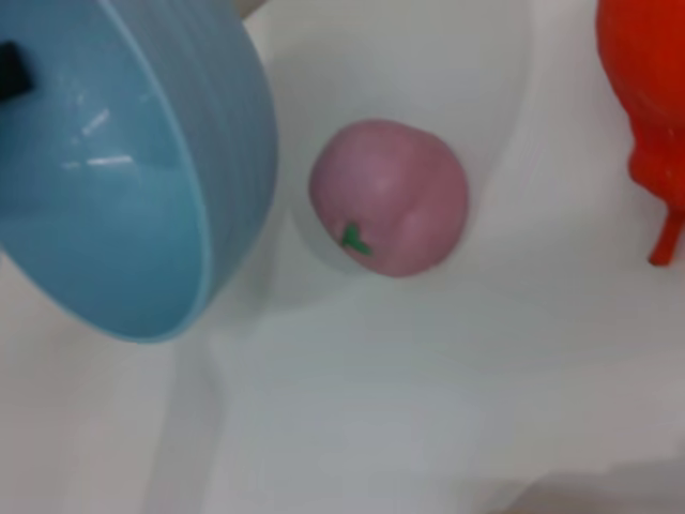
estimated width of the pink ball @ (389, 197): 6.4 centimeters
